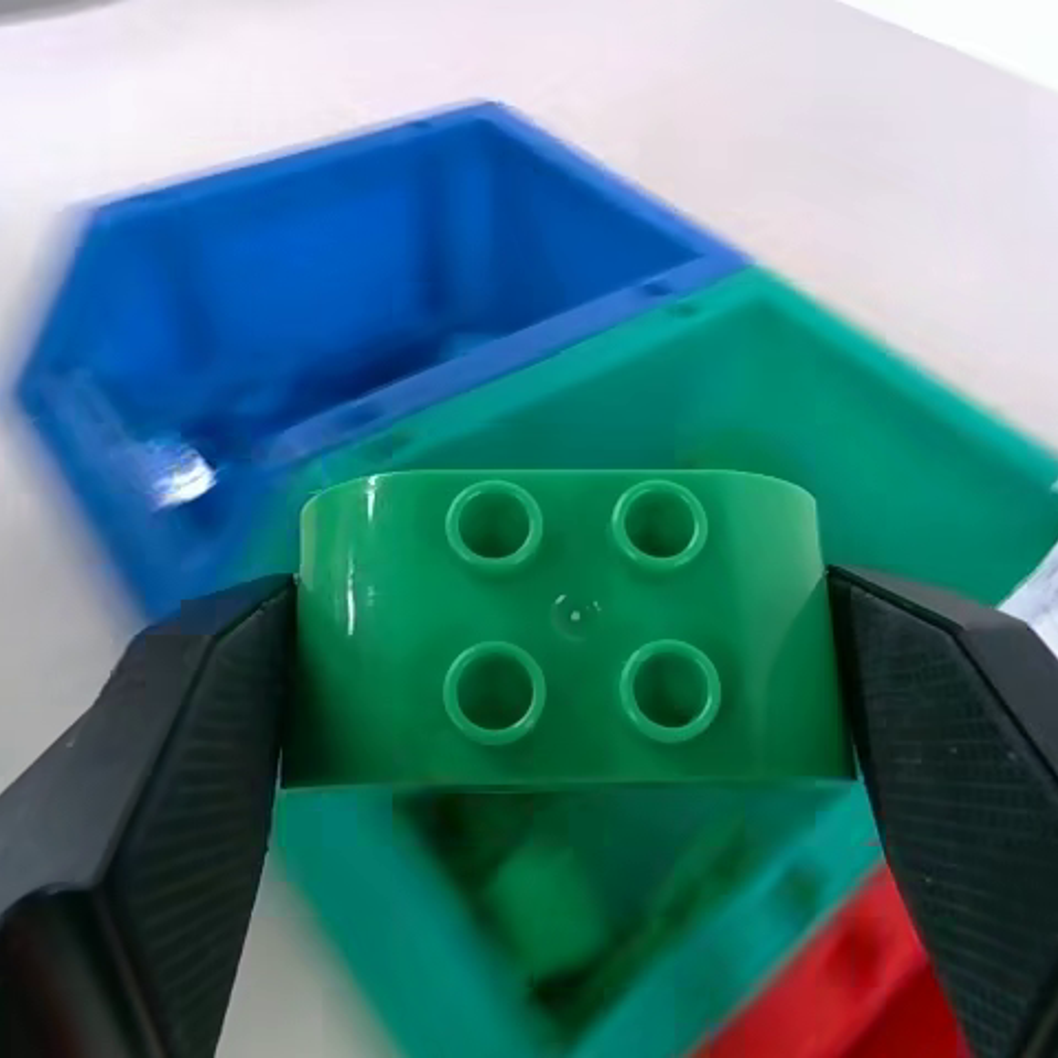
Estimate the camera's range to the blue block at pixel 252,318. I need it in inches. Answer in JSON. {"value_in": 11.0}
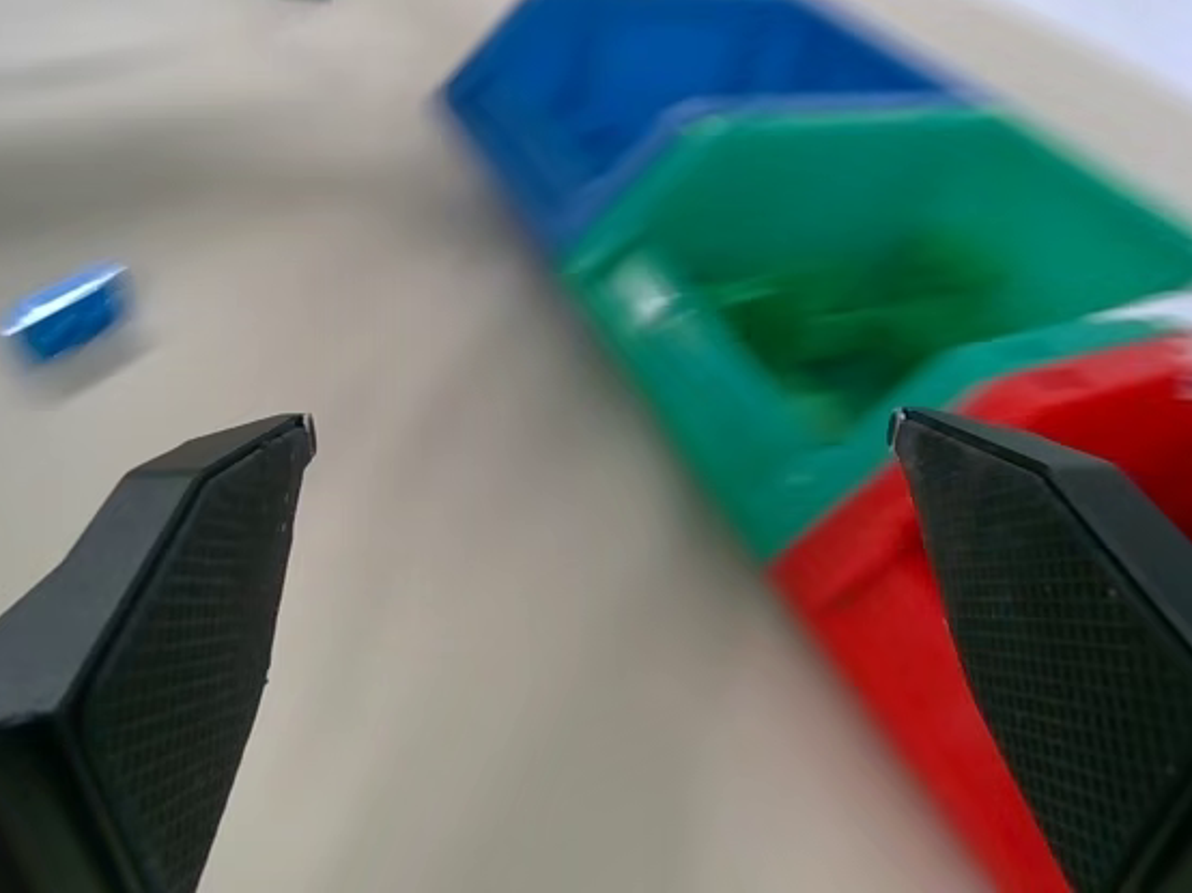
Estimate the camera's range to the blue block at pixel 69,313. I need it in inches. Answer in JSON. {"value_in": 9.7}
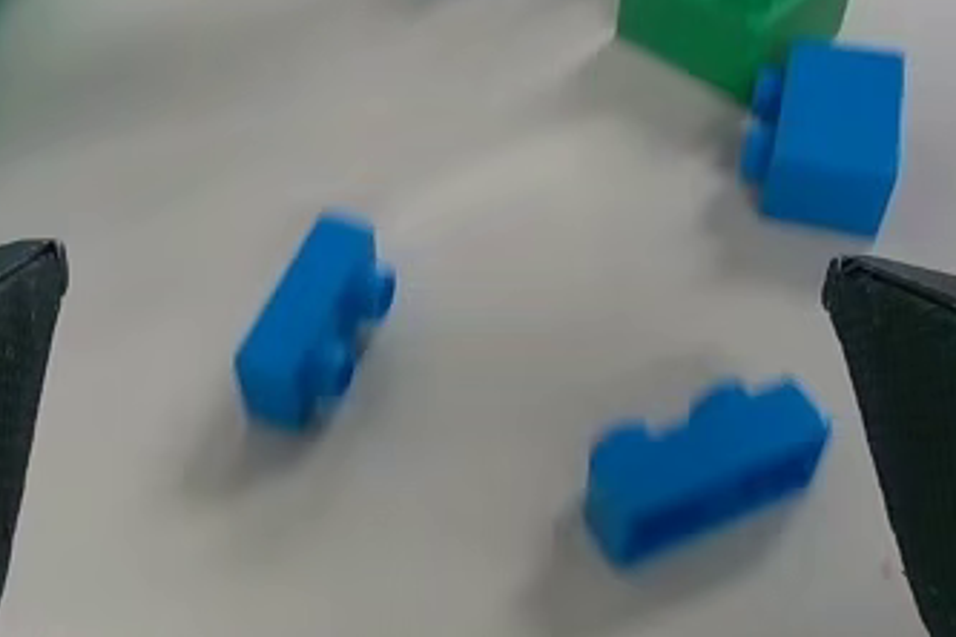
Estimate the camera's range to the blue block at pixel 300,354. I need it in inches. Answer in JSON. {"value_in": 6.6}
